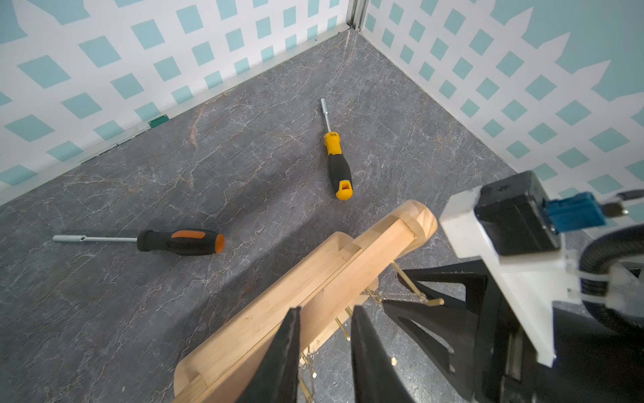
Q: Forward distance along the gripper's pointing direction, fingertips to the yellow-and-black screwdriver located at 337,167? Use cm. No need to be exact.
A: About 26 cm.
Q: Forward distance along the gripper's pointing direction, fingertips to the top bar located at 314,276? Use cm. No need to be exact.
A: About 16 cm.
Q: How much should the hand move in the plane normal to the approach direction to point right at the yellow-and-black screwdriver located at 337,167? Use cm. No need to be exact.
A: Shift 2 cm to the right and 3 cm down.
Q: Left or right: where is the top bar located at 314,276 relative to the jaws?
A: That's left.
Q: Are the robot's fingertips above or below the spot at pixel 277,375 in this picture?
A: The robot's fingertips appear above the spot at pixel 277,375 in the picture.
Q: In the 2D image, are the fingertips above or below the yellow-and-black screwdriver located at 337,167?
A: The fingertips appear below the yellow-and-black screwdriver located at 337,167 in the 2D image.
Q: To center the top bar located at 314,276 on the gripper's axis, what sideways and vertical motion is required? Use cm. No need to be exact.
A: To center the top bar located at 314,276 on the tool axis, the gripper moves 1 cm to the left and 13 cm down.
